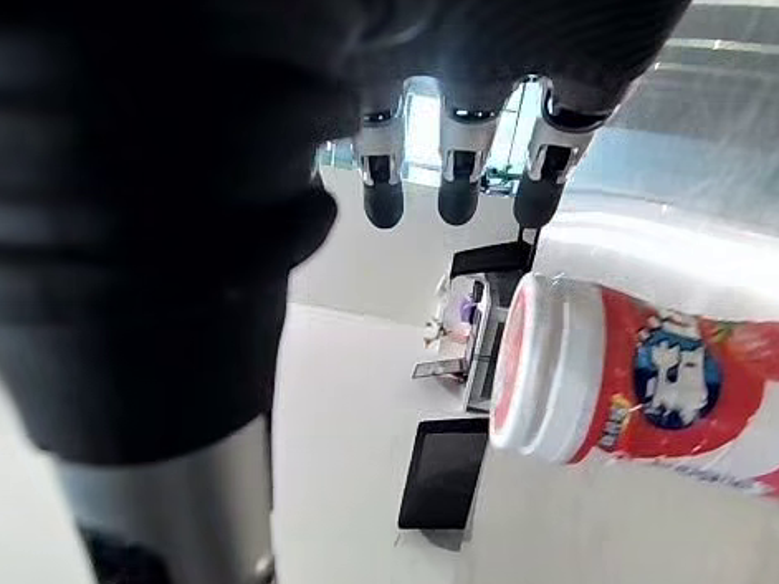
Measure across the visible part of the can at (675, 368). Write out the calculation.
Physical span ≈ 4.4 cm
Opposite edges: (658, 465), (686, 314)
Span in pixels = √((686 - 658)² + (465 - 314)²) = 154 px
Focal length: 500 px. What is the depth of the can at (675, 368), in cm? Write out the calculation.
Distance from the camera = focal length × physical span / span in pixels = 500 × 4.4 / 154 = 14.3 cm
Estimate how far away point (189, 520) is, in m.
0.065
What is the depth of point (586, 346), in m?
0.135
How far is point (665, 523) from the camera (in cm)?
22.6
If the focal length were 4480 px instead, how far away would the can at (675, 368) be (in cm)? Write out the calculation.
Distance from the camera = focal length × physical span / span in pixels = 4480 × 4.4 / 154 = 128.0 cm
